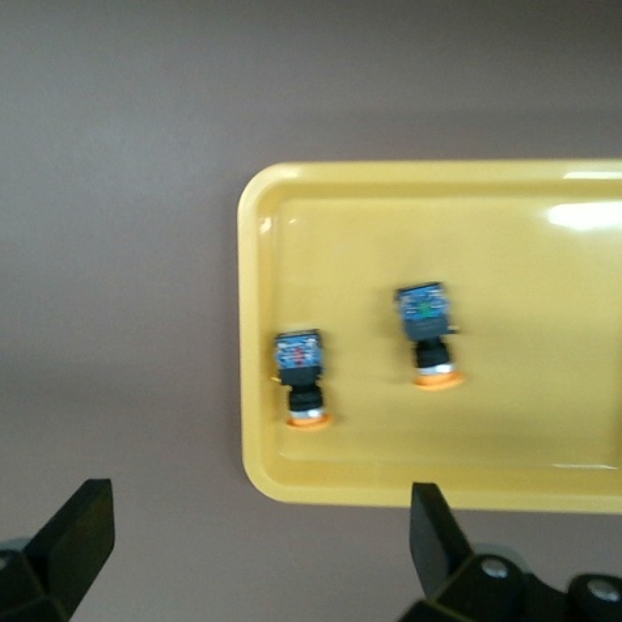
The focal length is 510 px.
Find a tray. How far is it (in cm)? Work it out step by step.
Location: (561, 321)
Edges: (474, 163), (474, 507)
Span in pixels = 507 − 163 = 344 px
Real span ≈ 26.4 cm
Depth = focal length × real span ÷ span in pixels = 510 × 26.4 ÷ 344 = 39.1 cm
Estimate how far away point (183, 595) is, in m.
0.453
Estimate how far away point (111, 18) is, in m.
0.390
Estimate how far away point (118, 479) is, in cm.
44.3
